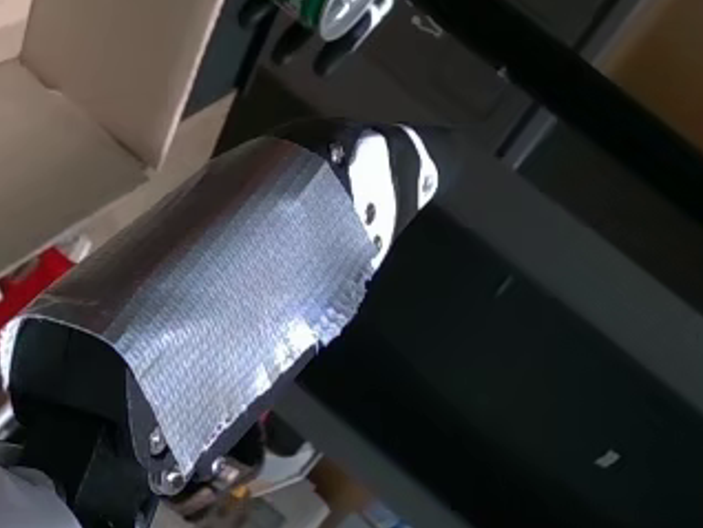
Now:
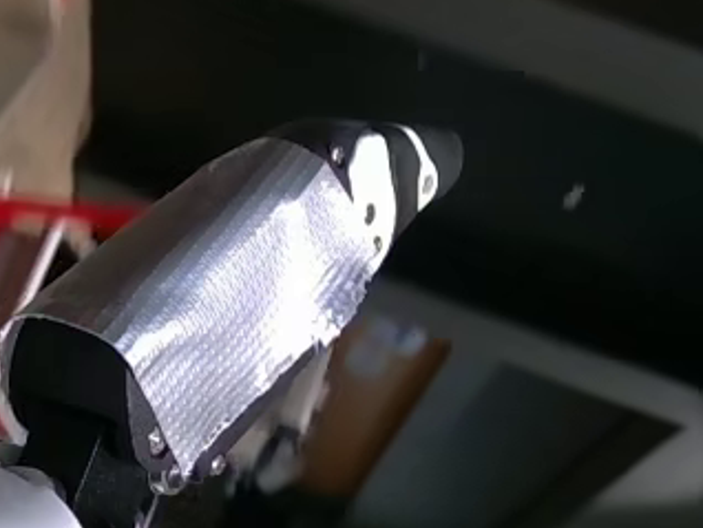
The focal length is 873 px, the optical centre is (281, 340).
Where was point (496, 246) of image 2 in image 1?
[517, 478]
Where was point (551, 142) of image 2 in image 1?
[602, 401]
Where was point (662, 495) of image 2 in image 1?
out of view
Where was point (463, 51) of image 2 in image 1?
[547, 288]
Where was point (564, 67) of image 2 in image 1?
[637, 337]
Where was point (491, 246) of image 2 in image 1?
[513, 476]
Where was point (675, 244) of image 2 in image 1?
out of view
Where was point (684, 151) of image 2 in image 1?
out of view
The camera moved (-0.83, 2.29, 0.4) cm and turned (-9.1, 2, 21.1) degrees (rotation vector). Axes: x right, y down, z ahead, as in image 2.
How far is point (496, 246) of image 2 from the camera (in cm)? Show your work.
Match in image 1: (517, 478)
Lens distortion: small
Without the rotation = (517, 478) rotated by (9.1, -2, -21.1) degrees = (492, 254)
Shift in y = 254 - 246 = 8 px, too small to triangulate
Estimated depth: about 254.9 cm
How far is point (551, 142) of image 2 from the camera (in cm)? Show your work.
Match in image 1: (602, 401)
Lens distortion: small
Without the rotation = (602, 401) rotated by (9.1, -2, -21.1) degrees = (547, 151)
Shift in y = 151 - 142 = 9 px, too small to triangulate
Estimated depth: about 219.9 cm
